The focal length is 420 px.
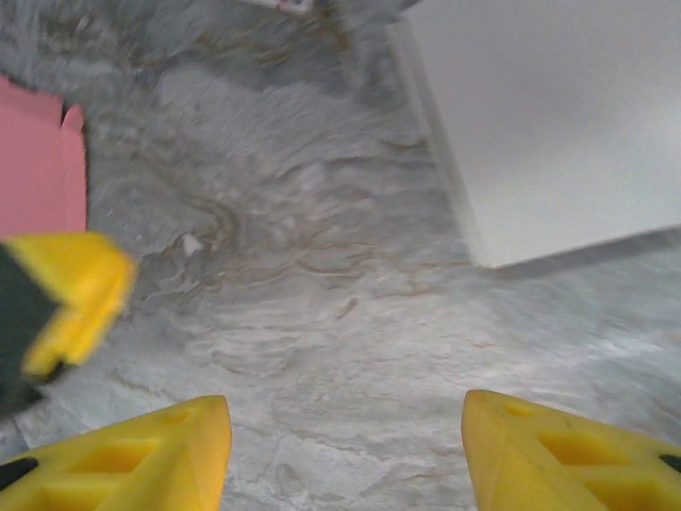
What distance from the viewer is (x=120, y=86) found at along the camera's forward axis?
1.113 ft

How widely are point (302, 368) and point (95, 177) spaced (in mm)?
264

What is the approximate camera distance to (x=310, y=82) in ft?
0.85

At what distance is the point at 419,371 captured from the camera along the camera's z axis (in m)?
0.27

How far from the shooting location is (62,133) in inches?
14.85

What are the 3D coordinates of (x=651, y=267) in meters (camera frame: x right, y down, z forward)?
(0.149, 0.006, 0.197)

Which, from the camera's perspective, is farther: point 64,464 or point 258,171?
point 258,171

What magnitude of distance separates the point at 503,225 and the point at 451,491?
0.627 feet

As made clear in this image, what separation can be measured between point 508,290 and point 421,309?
0.175 ft

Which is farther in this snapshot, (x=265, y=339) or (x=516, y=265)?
(x=265, y=339)

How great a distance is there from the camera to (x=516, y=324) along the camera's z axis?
0.23m

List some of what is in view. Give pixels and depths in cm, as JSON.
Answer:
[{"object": "white slab", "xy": [543, 117], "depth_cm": 19.5}]

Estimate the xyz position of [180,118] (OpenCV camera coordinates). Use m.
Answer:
(-0.124, -0.105, 0.316)

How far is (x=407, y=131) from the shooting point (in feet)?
0.78

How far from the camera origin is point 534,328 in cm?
23.0

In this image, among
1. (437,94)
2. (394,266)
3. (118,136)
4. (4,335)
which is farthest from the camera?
(118,136)

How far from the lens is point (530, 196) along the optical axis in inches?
8.16

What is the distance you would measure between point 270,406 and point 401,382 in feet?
0.42
